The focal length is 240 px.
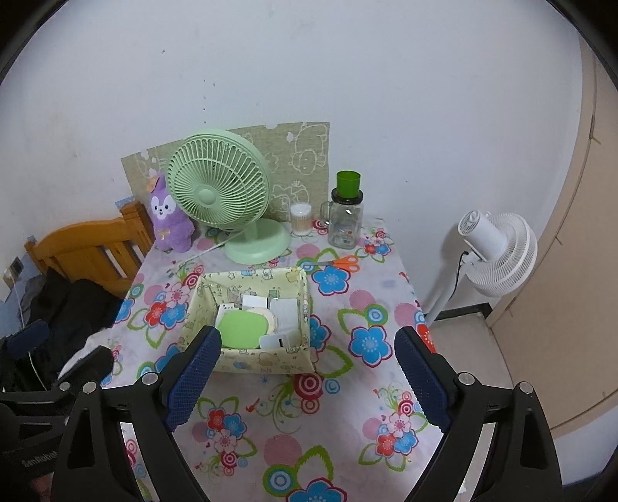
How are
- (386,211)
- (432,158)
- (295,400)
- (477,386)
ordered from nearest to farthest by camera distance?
(477,386) → (295,400) → (432,158) → (386,211)

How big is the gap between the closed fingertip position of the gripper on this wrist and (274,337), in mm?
219

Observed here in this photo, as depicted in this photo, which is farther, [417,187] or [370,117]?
[417,187]

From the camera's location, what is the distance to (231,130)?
50.5cm

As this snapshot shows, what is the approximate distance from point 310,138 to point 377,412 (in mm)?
607

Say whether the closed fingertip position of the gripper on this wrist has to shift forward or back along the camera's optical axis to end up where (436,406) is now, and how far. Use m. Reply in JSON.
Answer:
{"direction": "back", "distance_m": 0.062}

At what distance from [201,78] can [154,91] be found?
13.6 centimetres

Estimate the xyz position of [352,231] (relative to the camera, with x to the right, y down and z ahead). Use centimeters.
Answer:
(10.8, -7.9, 55.3)

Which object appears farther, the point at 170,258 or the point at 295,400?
the point at 170,258

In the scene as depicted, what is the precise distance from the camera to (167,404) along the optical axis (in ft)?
0.205

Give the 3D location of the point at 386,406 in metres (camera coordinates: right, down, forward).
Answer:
(0.130, 0.232, 0.324)

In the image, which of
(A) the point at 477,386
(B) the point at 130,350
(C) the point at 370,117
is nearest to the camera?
(A) the point at 477,386

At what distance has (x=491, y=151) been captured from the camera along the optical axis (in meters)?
0.540

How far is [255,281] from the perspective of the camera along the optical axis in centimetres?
42.3

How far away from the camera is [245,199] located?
408 mm

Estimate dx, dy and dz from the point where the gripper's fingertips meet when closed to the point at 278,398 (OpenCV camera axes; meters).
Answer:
(-0.049, 0.184, 0.216)

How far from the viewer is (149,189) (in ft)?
1.772

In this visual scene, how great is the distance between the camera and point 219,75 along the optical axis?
397mm

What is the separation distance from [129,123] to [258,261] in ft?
1.802

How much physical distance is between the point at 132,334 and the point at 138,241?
0.366 meters

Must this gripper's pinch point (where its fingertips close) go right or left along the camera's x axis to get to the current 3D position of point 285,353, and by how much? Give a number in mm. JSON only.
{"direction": "left", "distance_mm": 31}

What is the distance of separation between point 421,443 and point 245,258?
21.48 inches

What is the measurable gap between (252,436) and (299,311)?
0.785 feet

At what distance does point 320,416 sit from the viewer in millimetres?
321

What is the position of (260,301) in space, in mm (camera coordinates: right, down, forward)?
(-88, 70, 436)

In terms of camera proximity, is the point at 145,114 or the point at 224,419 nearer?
the point at 224,419

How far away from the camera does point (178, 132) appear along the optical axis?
48.3cm
